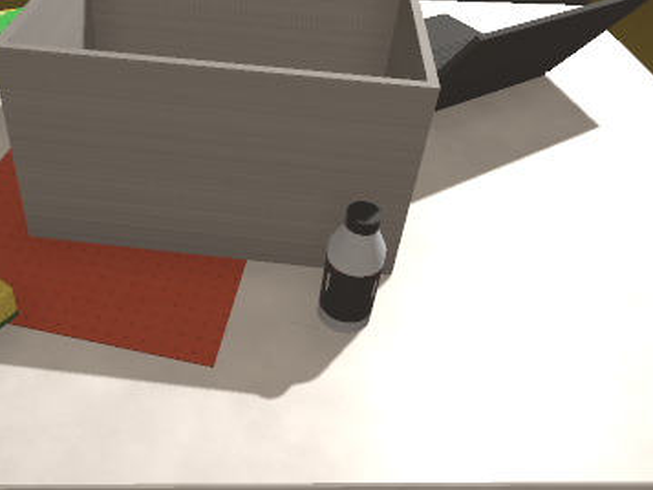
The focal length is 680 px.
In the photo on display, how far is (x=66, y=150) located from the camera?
0.606 meters

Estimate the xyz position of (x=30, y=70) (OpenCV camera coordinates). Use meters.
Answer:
(-0.255, -0.150, 0.548)

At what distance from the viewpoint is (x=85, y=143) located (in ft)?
1.968

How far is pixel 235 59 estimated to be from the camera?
0.814 meters

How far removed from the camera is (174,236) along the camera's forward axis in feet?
2.224

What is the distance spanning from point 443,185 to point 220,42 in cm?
32.2

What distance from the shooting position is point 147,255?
68.4 centimetres

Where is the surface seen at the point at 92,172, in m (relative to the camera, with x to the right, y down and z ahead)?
(-0.224, -0.069, 0.623)

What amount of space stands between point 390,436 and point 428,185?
0.351 meters

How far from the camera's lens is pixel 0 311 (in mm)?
582

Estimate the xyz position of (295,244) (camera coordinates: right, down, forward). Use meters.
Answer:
(-0.033, -0.002, 0.682)

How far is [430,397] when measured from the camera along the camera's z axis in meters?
0.610

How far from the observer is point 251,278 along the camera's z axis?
68.3cm

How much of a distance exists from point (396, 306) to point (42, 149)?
372 mm

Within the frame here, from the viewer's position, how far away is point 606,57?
115.0 centimetres
